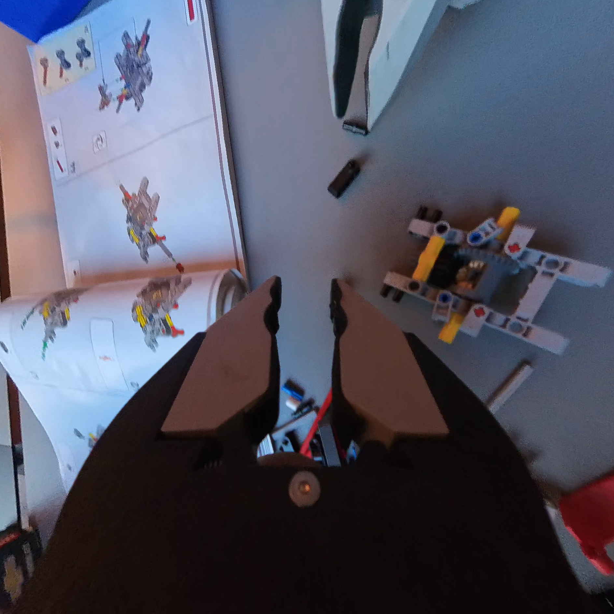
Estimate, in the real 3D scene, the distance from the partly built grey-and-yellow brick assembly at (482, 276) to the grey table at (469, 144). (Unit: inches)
3.1 inches
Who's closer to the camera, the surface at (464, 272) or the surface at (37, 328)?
The surface at (464, 272)
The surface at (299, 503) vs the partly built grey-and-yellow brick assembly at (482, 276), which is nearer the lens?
The surface at (299, 503)
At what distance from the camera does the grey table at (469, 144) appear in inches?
5.8 inches
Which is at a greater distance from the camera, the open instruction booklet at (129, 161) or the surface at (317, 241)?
The open instruction booklet at (129, 161)
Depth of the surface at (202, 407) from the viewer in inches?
2.7 inches
